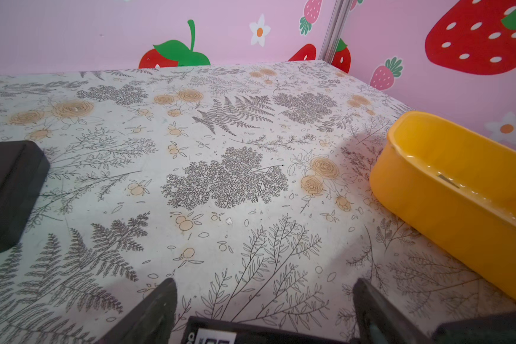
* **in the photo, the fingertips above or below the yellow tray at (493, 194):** Below
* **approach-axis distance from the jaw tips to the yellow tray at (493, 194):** 16 centimeters
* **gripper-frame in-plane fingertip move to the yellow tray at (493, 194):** Right: 30 centimeters; down: 5 centimeters
